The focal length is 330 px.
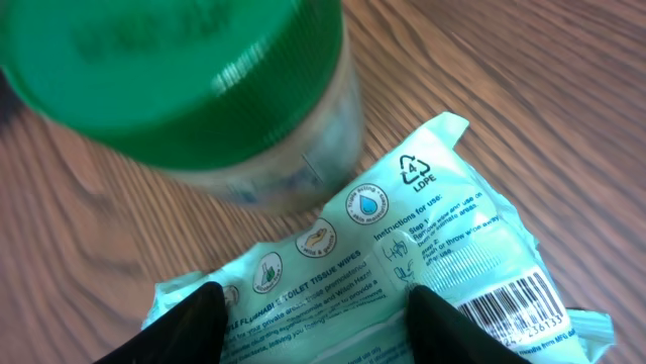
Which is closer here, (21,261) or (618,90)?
(618,90)

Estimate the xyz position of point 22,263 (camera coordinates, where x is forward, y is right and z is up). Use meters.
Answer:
(0.152, -0.140, -0.039)

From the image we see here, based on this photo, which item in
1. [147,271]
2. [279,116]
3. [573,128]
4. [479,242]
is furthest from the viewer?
[147,271]

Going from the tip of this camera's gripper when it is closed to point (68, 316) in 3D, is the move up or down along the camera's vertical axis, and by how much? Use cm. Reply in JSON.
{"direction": "down", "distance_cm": 2.4}

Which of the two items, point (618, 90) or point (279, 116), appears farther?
point (618, 90)

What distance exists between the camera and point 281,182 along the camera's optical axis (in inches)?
3.36

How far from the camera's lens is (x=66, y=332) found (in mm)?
138

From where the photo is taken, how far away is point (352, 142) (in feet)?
0.349

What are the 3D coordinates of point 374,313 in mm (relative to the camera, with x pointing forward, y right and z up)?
(92, 15, -38)

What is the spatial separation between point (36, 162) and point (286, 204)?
14.9cm

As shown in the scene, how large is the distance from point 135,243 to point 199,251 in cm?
3.2

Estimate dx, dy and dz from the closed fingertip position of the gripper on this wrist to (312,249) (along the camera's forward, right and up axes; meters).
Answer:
(0.004, -0.002, 0.014)

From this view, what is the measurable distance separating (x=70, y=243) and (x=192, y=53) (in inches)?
5.68

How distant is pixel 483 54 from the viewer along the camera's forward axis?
0.428 feet

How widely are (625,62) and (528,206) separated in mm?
65

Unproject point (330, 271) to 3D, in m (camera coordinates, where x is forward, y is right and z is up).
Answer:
(0.095, 0.003, -0.026)

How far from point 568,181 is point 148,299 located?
0.164 meters

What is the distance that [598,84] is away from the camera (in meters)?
0.118

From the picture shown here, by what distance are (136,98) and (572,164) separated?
0.132 meters

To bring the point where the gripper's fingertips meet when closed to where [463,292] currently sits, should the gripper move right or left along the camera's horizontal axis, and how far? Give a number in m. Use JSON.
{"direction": "right", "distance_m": 0.039}

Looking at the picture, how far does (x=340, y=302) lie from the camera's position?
0.094 m

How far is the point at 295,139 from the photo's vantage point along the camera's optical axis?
72 millimetres

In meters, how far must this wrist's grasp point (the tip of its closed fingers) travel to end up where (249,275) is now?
0.024

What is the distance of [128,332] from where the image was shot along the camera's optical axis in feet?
0.431

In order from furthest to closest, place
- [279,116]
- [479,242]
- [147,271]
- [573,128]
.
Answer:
[147,271]
[573,128]
[479,242]
[279,116]

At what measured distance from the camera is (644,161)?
0.354 ft

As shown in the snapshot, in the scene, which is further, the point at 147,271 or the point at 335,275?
the point at 147,271
